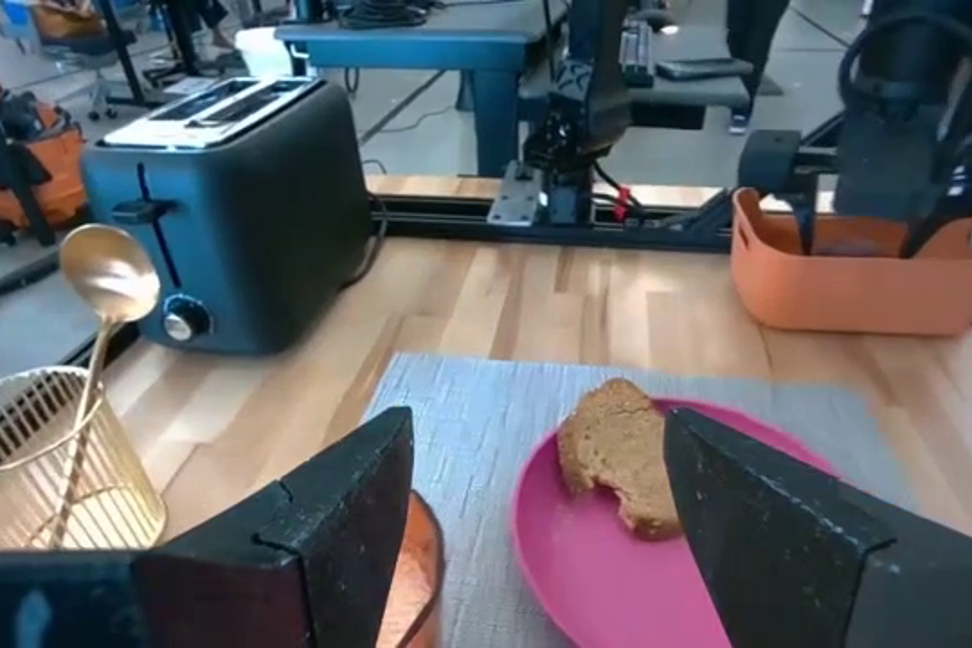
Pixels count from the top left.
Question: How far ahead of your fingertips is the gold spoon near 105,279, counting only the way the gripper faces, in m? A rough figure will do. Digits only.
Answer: 0.18

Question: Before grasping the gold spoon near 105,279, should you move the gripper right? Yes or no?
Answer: no

